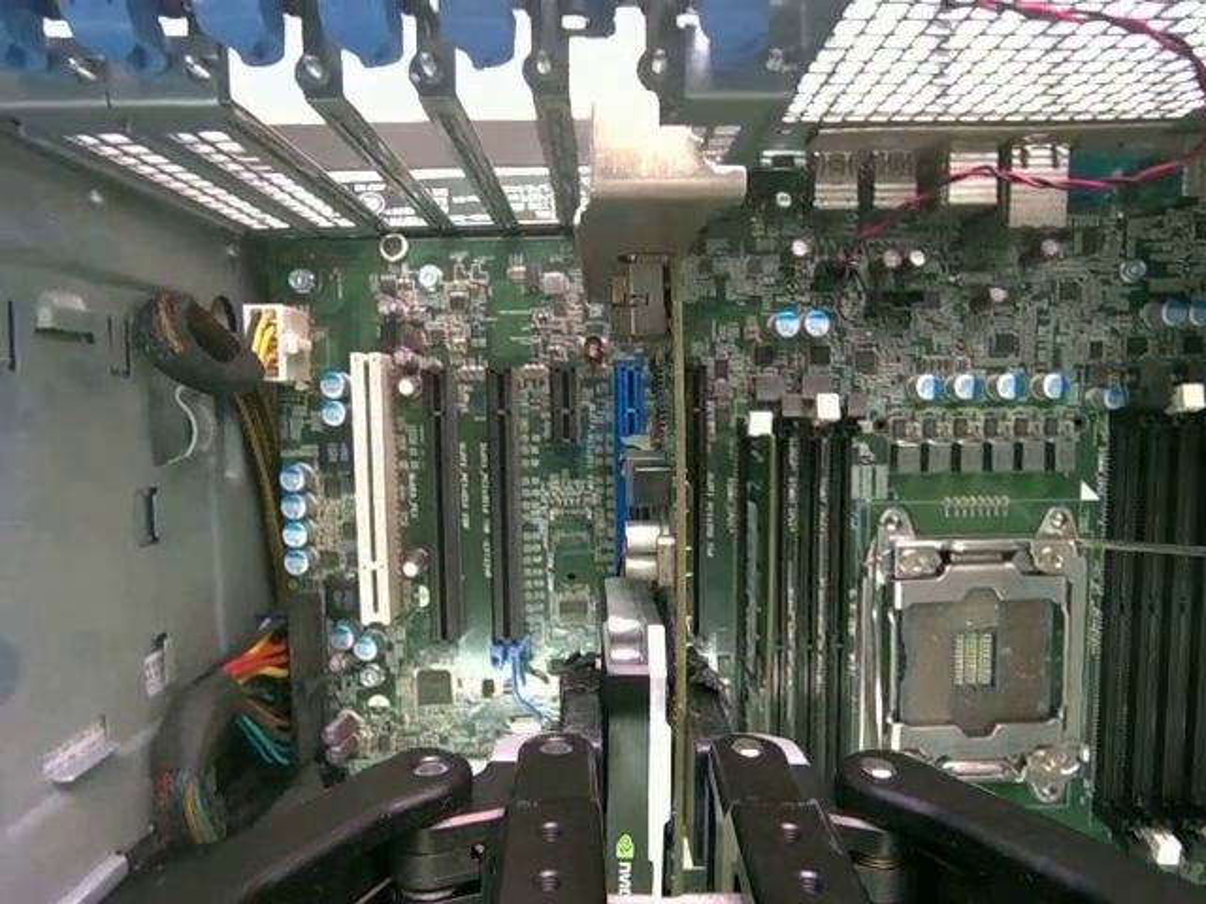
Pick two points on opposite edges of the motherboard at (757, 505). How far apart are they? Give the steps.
Actual size ≈ 29.6 cm
Opposite edges: (289, 505), (1191, 505)
Size in pixels = 1191 − 289 = 902 px
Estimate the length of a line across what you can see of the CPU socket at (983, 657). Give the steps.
Actual size ≈ 8.2 cm
Opposite edges: (983, 539), (983, 776)
Size in pixels = 776 − 539 = 237 px
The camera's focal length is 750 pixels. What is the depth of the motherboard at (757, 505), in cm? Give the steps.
Depth = focal length × actual size ÷ size in pixels = 750 × 29.6 ÷ 902 = 24.6 cm
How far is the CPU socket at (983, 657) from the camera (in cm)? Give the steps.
Depth = focal length × actual size ÷ size in pixels = 750 × 8.2 ÷ 237 = 25.9 cm
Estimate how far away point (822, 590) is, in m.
0.25
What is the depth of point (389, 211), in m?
0.21
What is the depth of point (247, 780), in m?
0.21
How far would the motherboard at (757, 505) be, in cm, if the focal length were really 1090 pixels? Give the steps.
Depth = focal length × actual size ÷ size in pixels = 1090 × 29.6 ÷ 902 = 35.8 cm
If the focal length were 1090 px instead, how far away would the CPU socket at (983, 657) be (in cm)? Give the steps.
Depth = focal length × actual size ÷ size in pixels = 1090 × 8.2 ÷ 237 = 37.7 cm
